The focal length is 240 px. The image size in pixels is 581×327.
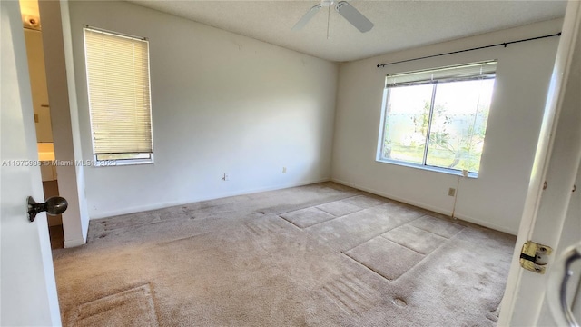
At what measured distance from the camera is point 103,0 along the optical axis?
2.62 metres

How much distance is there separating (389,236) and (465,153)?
1797 mm

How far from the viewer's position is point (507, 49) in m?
2.93

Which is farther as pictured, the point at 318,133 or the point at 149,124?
the point at 318,133

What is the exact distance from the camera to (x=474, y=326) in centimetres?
158

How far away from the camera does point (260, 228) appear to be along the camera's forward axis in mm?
2830

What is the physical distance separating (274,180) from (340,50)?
2553mm

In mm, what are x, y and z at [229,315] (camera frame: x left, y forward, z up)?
(402, 1570, -998)

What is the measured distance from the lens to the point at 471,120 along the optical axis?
332cm

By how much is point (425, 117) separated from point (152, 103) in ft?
13.0

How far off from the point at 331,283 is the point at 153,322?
1.26 meters

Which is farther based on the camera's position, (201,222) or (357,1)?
(201,222)

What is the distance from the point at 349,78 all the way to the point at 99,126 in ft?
13.6

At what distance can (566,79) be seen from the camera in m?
0.43

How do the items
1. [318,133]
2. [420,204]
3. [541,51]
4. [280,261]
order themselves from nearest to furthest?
[280,261] < [541,51] < [420,204] < [318,133]

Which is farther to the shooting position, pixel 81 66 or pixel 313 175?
pixel 313 175

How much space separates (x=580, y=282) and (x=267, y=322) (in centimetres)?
152

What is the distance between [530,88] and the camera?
9.20ft

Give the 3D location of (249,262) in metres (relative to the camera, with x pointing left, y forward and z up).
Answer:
(0.37, 2.15, -0.89)

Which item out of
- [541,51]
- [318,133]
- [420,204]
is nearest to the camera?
[541,51]

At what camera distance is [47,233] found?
0.82m

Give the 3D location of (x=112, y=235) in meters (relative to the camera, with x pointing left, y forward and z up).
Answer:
(1.87, 2.50, -0.75)

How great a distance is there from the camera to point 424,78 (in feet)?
12.2
